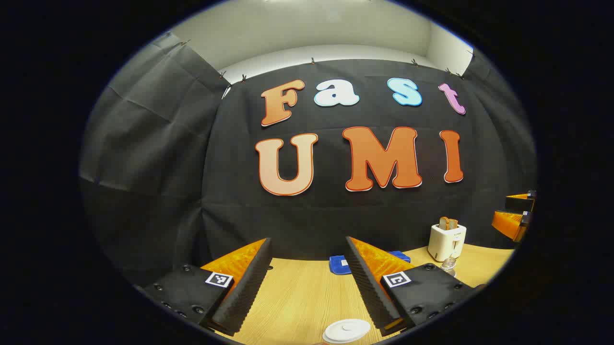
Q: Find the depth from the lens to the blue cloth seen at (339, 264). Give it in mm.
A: The range from the camera to the blue cloth seen at (339, 264) is 591 millimeters.
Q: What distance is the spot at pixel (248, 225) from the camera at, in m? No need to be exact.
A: The spot at pixel (248, 225) has a depth from the camera of 0.75 meters.
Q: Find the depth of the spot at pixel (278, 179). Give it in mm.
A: The distance from the camera to the spot at pixel (278, 179) is 753 millimeters.
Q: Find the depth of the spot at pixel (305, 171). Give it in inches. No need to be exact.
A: The depth of the spot at pixel (305, 171) is 29 inches.
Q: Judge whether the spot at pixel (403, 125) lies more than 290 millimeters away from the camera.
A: yep
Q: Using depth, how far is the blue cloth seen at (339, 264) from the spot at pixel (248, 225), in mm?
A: The vector from the blue cloth seen at (339, 264) to the spot at pixel (248, 225) has a length of 520 millimeters.
